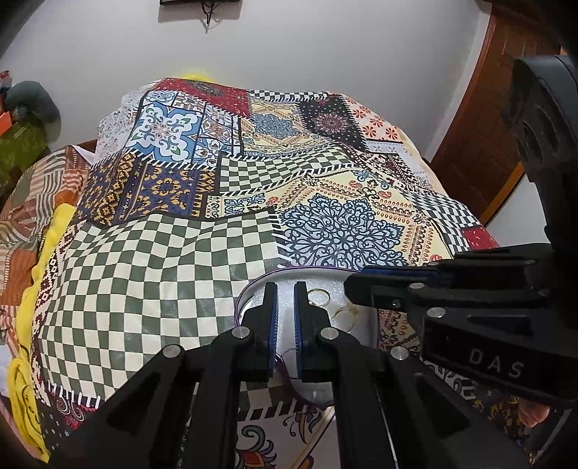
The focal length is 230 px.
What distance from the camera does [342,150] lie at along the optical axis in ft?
1.142

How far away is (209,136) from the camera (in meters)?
0.338

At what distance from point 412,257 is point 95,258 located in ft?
0.969

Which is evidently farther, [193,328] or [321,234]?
[321,234]

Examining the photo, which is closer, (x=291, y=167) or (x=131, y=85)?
(x=291, y=167)

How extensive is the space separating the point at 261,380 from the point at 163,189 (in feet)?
0.893

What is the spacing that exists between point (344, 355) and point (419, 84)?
6.202 feet

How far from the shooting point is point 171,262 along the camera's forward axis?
0.171m

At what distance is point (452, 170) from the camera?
5.013ft

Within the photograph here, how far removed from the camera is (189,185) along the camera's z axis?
0.890ft

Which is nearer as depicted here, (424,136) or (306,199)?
(306,199)

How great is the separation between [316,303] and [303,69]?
1313mm

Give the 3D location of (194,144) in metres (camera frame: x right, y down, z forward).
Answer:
(-0.155, -0.147, 0.324)

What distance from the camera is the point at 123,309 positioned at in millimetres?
128

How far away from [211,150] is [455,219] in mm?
398

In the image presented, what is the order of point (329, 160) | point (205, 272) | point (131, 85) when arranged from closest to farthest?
1. point (205, 272)
2. point (329, 160)
3. point (131, 85)

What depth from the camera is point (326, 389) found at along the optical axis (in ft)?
0.360

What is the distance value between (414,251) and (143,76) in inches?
52.17

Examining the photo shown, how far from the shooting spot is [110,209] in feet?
0.675

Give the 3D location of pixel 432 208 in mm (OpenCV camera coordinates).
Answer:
(190, -34, 254)

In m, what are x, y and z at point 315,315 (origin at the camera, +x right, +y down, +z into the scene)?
(0.011, 0.035, 0.093)

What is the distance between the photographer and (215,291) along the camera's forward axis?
0.164 metres

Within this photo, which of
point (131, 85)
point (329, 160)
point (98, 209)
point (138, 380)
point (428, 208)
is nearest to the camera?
point (138, 380)
